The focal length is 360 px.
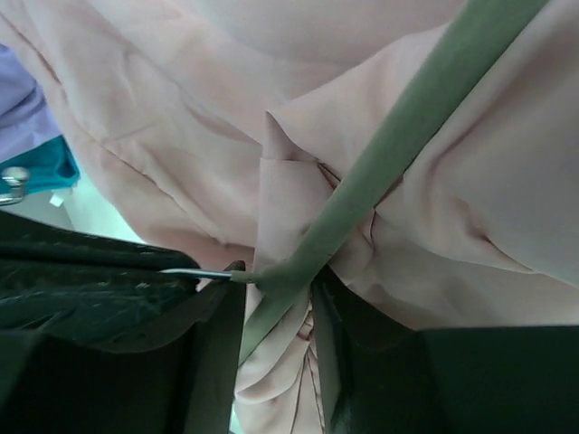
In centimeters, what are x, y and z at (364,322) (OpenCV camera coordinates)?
(1.6, 2.3, 8.1)

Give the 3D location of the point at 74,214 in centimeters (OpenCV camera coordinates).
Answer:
(-35.0, -0.8, 57.3)

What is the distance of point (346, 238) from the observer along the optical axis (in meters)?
0.114

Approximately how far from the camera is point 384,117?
9.5cm

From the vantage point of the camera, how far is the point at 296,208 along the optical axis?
12.1cm

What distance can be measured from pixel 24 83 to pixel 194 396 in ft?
1.529

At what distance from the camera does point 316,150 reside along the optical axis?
0.371 feet

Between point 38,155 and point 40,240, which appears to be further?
point 38,155

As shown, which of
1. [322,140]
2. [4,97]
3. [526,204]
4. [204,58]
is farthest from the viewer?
[4,97]

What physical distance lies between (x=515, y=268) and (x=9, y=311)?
133 mm

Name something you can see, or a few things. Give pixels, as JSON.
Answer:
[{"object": "thin grey hanger", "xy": [411, 122]}]

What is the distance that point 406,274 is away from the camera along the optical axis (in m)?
0.130

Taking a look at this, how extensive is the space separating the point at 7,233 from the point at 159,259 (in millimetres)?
40

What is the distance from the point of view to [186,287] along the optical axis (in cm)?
11.0

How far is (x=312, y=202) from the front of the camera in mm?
121

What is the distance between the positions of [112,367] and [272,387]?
5.43 inches

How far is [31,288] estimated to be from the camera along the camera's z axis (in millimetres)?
91

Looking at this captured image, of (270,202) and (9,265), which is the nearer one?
(9,265)
